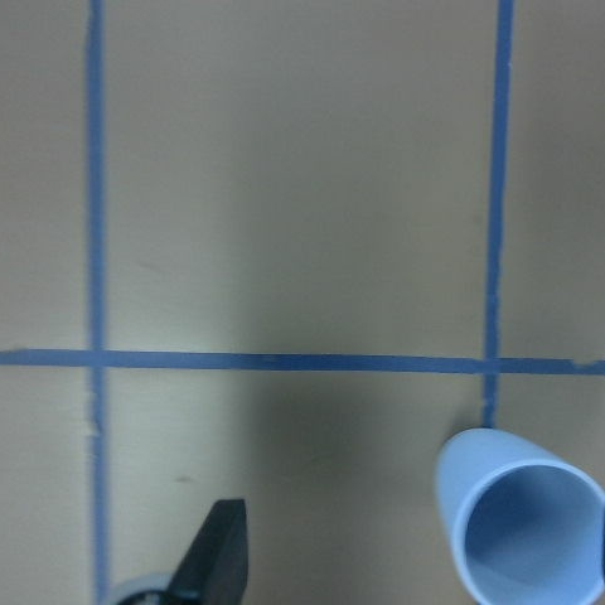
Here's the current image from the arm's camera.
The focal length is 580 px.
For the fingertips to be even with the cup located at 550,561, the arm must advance 15 centimeters.
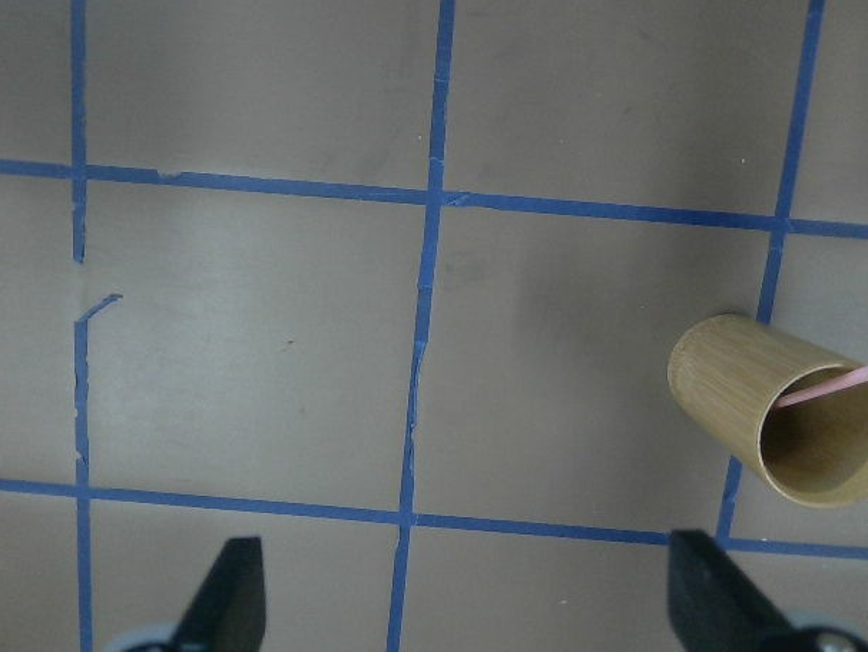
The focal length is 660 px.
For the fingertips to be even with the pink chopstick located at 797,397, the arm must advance 23 centimeters.
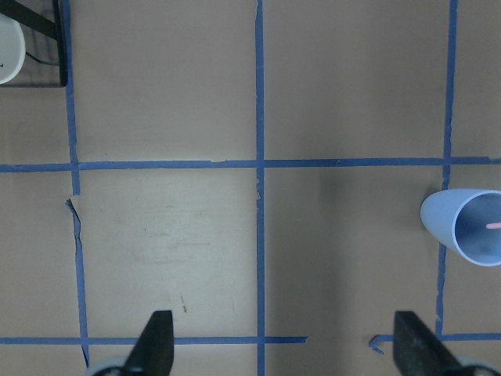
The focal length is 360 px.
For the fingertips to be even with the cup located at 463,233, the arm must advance 30 centimeters.
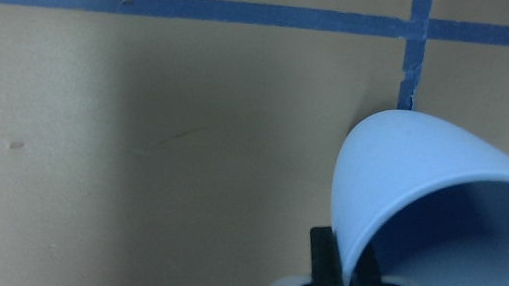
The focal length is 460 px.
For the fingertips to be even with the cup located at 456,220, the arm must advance 5 centimeters.
